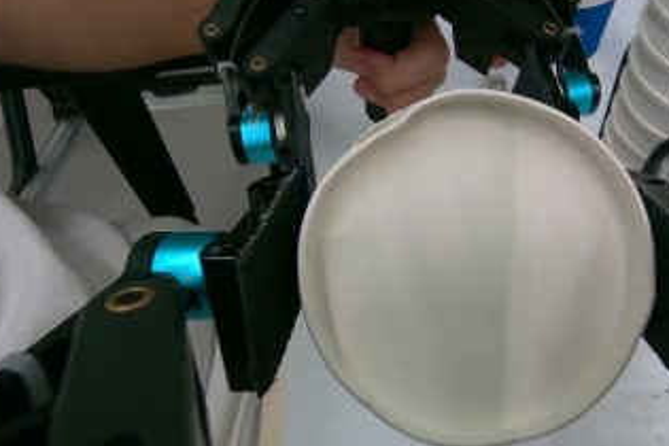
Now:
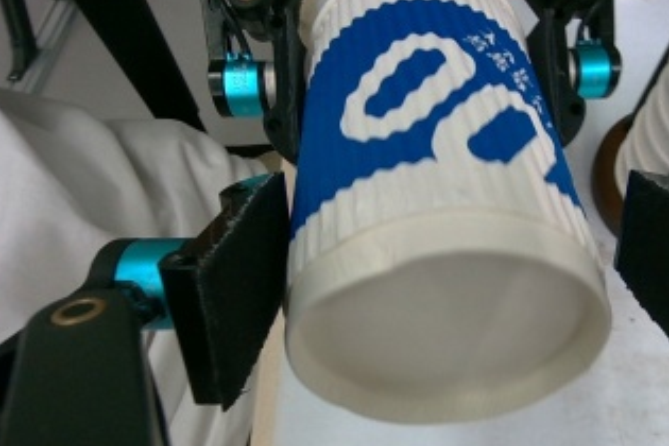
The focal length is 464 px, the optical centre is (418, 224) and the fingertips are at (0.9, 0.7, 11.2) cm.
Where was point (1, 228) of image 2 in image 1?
[20, 315]
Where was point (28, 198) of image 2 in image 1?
[46, 287]
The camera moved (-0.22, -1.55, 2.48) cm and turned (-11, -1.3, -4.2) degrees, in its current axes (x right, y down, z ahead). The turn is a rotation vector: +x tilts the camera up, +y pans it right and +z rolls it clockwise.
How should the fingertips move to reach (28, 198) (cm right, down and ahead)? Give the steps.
Same point in image 1: (46, 287)
Lens distortion: small
Corrected for the turn = (46, 287) rotated by (11, 1.3, 4.2) degrees = (63, 171)
Parallax in x = 63 - 28 = 35 px
Pixels from centre = 63 - 418 = -355 px
Depth = (focal length × move right - pixels from centre × move ahead) / parallax = (464 × (-0.22) - (-355) × 2.48) / 35 = (-102.08 - (-880.4)) / 35 = 778.32 / 35 = 22.2 cm
Right of the camera ≈ -18.9 cm
Down from the camera ≈ -1.3 cm
Offset = (right, down, depth) - fingertips = (-18.9, -1.3, 22.2) - (0.9, 0.7, 11.2) = (-19.8, -2.0, 11.0) cm
Between the fingers? no
